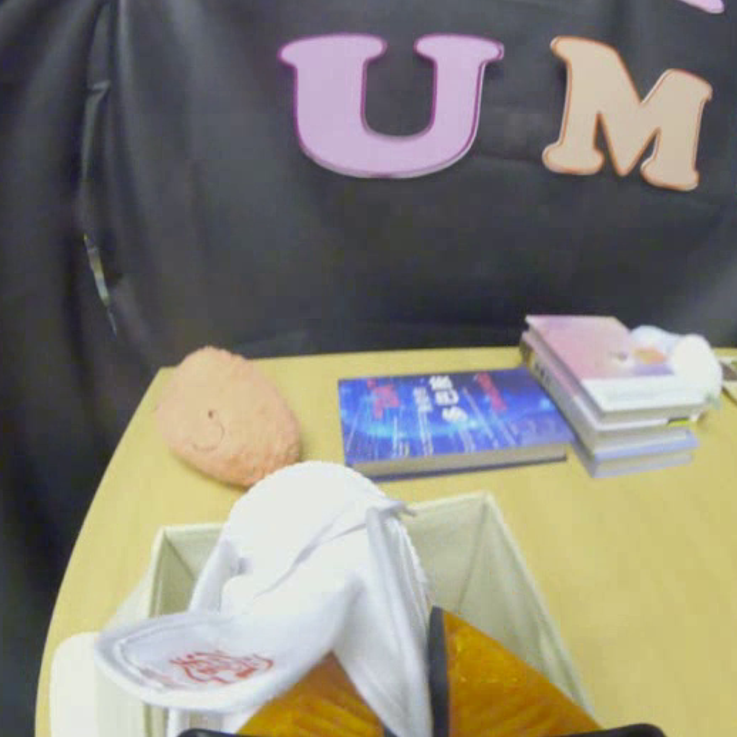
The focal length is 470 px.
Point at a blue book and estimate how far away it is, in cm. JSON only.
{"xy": [460, 419], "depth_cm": 53.2}
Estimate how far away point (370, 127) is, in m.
0.549
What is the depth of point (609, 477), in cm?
52.5
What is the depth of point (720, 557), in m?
0.423
